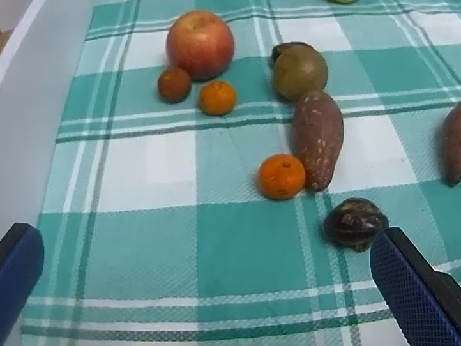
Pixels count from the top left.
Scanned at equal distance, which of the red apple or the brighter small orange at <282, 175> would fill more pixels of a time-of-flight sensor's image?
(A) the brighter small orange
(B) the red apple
B
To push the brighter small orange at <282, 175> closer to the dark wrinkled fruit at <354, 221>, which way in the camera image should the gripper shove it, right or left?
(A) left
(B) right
B
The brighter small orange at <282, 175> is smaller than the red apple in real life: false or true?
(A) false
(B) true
B
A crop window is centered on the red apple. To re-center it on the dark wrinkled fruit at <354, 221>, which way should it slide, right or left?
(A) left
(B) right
B
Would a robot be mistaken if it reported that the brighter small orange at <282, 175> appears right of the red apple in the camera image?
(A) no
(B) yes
A
